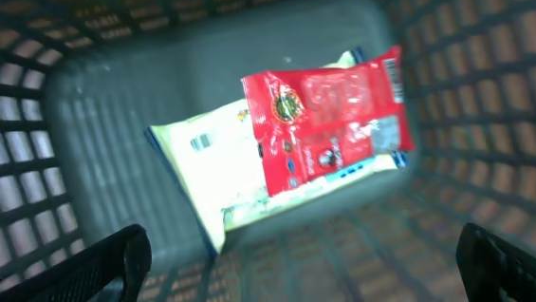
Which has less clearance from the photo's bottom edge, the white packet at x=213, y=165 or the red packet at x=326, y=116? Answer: the white packet
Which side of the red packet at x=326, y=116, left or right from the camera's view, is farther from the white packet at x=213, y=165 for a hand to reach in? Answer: right
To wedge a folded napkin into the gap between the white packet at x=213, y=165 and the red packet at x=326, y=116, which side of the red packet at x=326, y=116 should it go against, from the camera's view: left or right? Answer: left
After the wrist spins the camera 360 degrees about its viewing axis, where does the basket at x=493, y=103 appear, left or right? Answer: right
